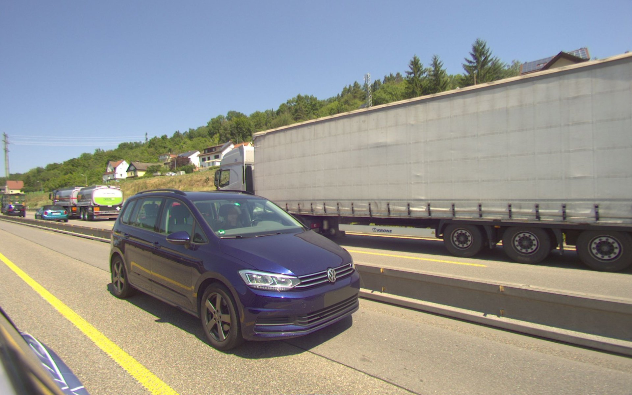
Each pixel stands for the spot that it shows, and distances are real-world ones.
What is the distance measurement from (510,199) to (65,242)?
1545 centimetres

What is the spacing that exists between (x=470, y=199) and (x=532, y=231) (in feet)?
4.54

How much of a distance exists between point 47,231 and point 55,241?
723 centimetres

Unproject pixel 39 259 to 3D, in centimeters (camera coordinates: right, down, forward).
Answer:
(-728, 165, 881)

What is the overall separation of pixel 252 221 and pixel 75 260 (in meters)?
6.39

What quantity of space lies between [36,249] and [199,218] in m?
9.17

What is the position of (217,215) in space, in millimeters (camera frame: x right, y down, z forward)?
(-1743, 347, 6081)

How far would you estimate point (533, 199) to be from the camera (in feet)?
22.7

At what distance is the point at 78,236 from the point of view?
575 inches

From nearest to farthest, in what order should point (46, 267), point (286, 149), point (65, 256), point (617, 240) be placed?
point (617, 240) → point (46, 267) → point (65, 256) → point (286, 149)

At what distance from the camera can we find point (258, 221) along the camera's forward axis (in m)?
5.43

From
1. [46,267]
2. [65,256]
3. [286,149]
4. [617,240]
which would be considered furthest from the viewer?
[286,149]

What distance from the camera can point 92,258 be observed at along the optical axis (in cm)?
897

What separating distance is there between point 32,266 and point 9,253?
130 inches

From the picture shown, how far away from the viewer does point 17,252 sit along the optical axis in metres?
10.5

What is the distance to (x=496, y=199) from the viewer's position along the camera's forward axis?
7374 mm

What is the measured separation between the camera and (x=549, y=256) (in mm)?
7243

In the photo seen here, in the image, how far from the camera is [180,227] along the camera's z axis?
432 cm

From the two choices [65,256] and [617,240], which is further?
[65,256]

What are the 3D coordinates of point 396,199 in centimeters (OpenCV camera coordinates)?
(234, 9, 895)

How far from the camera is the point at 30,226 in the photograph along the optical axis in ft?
72.4

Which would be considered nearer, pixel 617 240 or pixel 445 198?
pixel 617 240

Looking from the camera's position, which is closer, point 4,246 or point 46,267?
point 46,267
